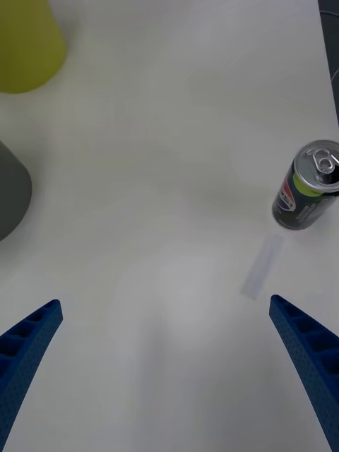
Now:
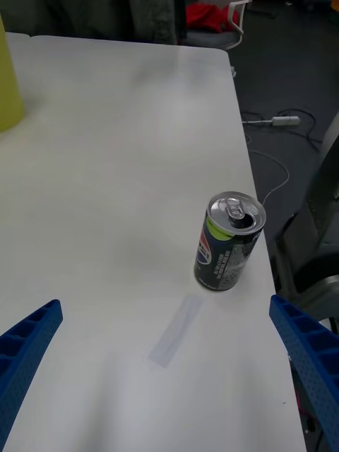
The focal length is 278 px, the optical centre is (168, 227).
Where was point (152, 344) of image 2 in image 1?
[240, 280]
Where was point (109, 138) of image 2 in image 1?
[164, 63]
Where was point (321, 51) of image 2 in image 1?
out of view
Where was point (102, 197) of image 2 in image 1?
[171, 140]
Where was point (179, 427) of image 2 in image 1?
[270, 342]
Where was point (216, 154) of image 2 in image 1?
[287, 63]
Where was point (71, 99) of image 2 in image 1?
[110, 13]
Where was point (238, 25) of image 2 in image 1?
out of view
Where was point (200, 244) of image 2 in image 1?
[283, 193]
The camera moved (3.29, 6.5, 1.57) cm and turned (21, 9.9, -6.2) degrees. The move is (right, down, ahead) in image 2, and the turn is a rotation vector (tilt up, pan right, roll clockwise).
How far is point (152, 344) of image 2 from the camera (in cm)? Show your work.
In image 1: (240, 280)
Lens distortion: small
Without the rotation = (240, 280) rotated by (-21, -9.9, 6.2) degrees = (184, 402)
Shift in y = 402 - 344 = 58 px
Pixels from centre = 402 - 227 = 175 px
Depth = (focal length * move down - pixels from centre * move ahead) / shift = (278 * 6.5 - 175 * 1.57) / 58 = (1807 - 274.75) / 58 = 1532.25 / 58 = 26.4 cm
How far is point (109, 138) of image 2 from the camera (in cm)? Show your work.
In image 1: (164, 63)
Lens distortion: small
Without the rotation = (164, 63) rotated by (-21, -9.9, 6.2) degrees = (129, 177)
Shift in y = 177 - 138 = 39 px
Pixels from centre = 177 - 227 = -50 px
Depth = (focal length * move down - pixels from centre * move ahead) / shift = (278 * 6.5 - (-50) * 1.57) / 39 = (1807 - (-78.5)) / 39 = 1885.5 / 39 = 48.3 cm
